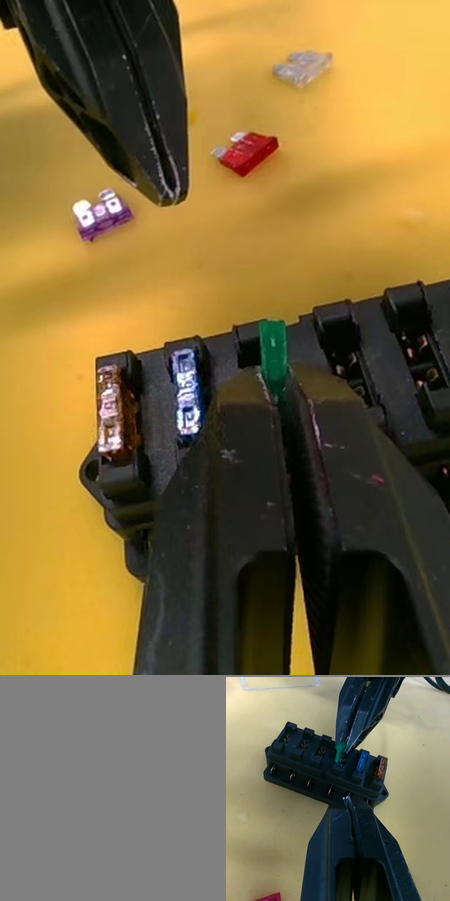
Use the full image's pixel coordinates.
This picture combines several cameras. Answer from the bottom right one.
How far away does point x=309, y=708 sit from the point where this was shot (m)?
0.206

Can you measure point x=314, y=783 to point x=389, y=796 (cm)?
7.0

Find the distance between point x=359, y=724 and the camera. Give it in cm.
12.7

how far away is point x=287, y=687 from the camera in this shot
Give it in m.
0.215

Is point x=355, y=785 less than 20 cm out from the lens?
yes

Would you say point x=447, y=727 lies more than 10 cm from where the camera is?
yes

